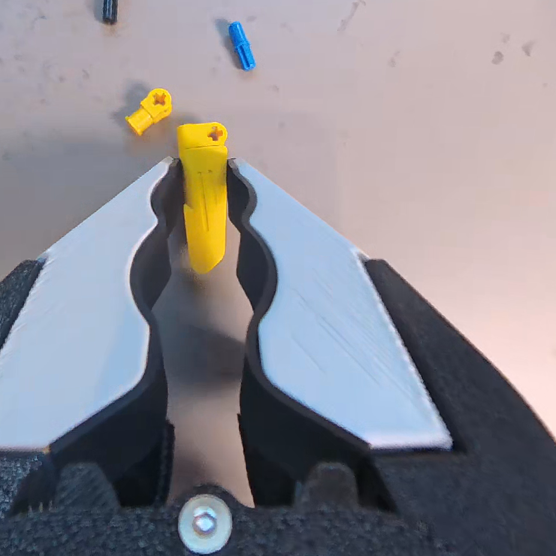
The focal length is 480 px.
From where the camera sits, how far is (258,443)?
0.270ft

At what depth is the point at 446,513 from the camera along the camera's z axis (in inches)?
2.52

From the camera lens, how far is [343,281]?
93 mm

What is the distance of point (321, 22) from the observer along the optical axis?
0.161 m

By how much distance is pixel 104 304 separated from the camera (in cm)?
8.2

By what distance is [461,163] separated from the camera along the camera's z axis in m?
0.172

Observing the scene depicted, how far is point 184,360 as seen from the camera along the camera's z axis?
0.151 metres
